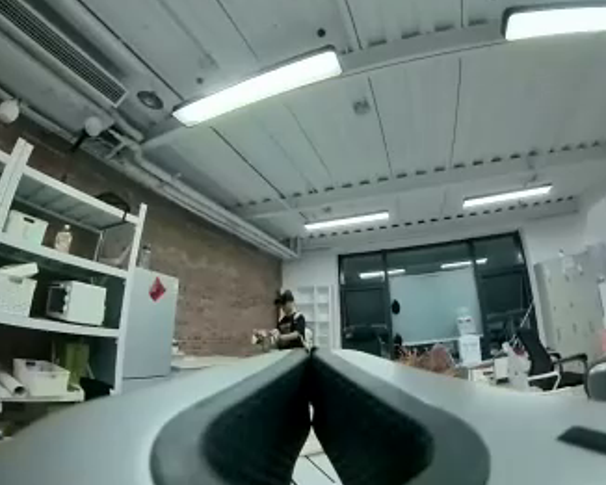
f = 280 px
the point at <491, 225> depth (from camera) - 434.9 cm
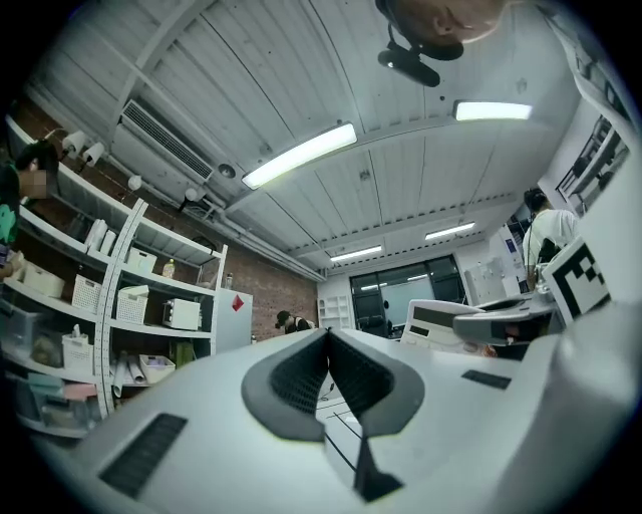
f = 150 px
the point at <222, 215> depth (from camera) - 184.7 cm
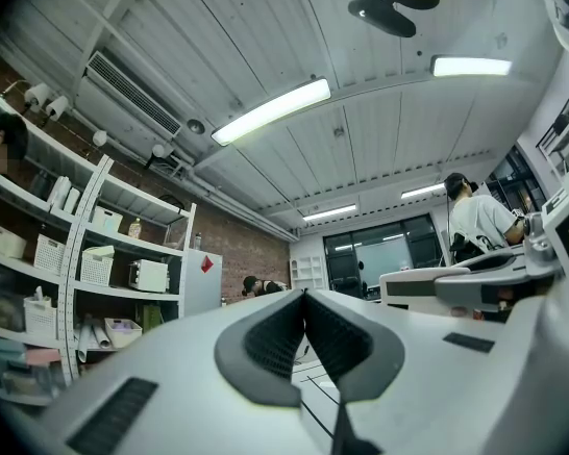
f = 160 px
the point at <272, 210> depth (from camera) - 354.4 cm
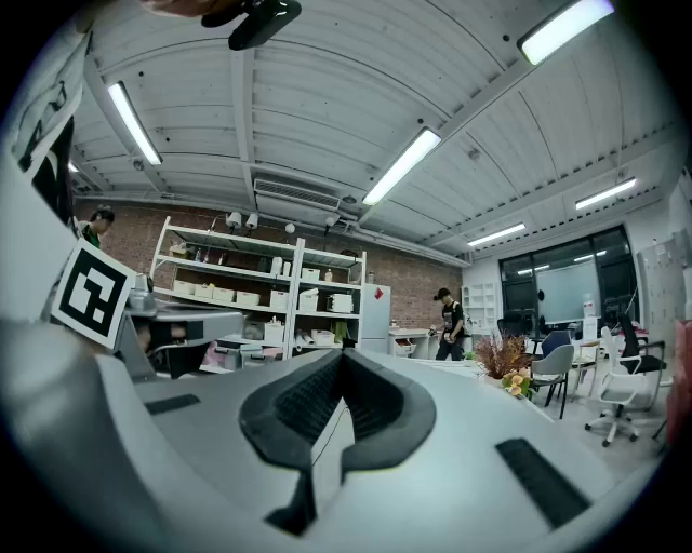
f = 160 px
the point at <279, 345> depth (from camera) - 178.9 cm
